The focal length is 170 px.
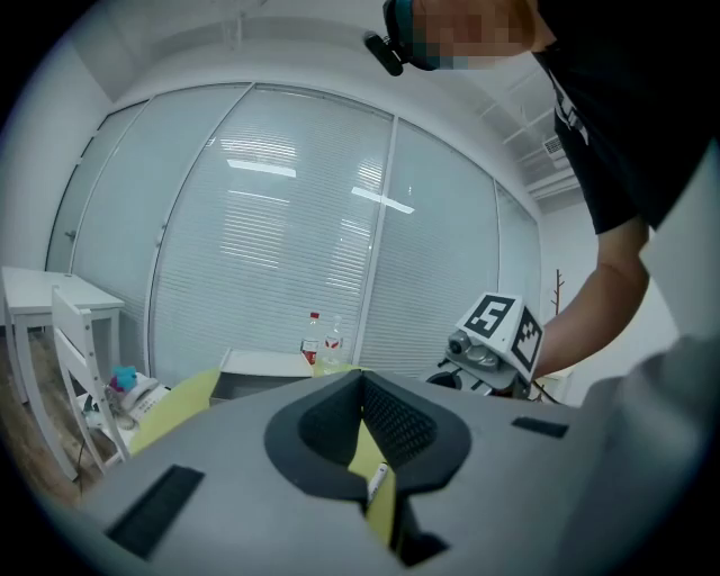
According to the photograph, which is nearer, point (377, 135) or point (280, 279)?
point (280, 279)

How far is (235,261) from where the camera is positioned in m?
0.705

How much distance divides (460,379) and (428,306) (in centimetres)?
89.3

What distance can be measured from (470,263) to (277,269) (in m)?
1.285

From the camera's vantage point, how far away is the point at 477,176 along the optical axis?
4.186ft

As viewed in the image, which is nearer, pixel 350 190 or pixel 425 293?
pixel 350 190

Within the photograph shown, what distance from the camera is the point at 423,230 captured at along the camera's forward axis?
40.08 inches

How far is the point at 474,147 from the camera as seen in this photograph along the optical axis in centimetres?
132.2

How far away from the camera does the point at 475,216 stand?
1200 mm

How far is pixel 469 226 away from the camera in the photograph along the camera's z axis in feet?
3.821

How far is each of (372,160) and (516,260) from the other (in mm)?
1712

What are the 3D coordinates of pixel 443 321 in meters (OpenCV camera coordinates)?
(0.542, 0.219, 1.032)

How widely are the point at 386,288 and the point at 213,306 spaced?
35.05 inches

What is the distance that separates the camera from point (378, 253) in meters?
0.916

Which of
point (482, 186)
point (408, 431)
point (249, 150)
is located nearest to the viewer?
point (408, 431)

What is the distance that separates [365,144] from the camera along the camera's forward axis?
0.932 meters

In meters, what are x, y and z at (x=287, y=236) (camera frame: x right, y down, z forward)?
(-0.361, -0.252, 0.781)
